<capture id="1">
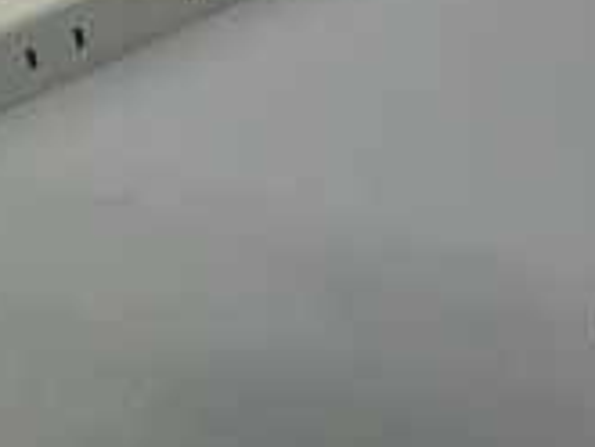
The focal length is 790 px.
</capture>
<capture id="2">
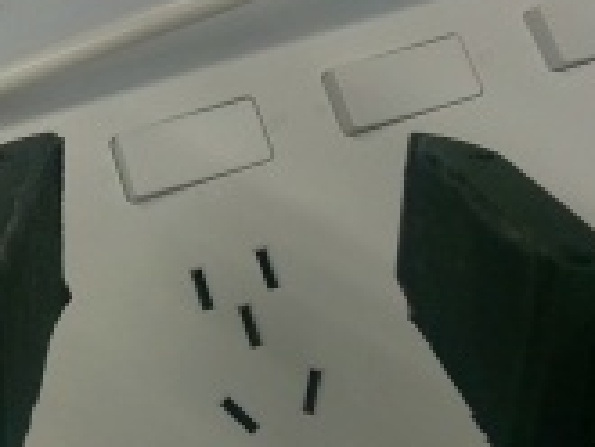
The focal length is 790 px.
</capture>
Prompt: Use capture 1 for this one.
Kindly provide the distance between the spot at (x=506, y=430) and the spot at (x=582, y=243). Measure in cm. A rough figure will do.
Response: 5 centimeters

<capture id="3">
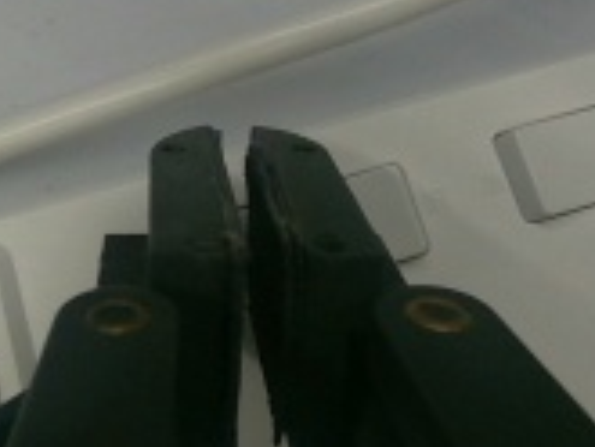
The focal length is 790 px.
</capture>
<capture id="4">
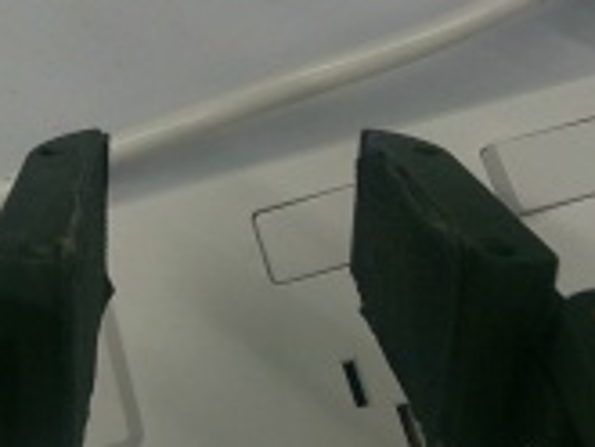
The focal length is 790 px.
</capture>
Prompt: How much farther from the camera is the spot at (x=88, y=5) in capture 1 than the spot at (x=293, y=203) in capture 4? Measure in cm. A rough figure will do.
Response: 3 centimeters

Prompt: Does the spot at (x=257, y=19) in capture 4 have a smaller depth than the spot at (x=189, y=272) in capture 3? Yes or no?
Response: no

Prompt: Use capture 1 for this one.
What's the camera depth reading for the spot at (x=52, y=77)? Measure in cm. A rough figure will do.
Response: 18 centimeters

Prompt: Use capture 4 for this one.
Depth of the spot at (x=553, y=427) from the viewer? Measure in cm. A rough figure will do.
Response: 8 centimeters

